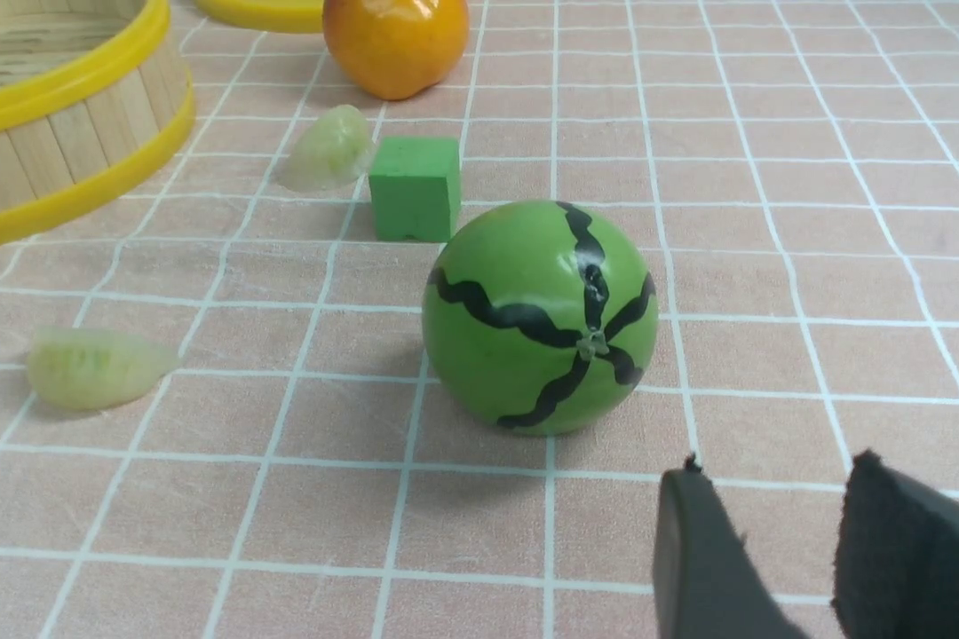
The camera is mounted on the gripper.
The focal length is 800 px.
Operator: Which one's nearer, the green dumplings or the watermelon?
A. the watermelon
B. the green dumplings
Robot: A
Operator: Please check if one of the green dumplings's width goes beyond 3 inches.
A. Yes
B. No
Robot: B
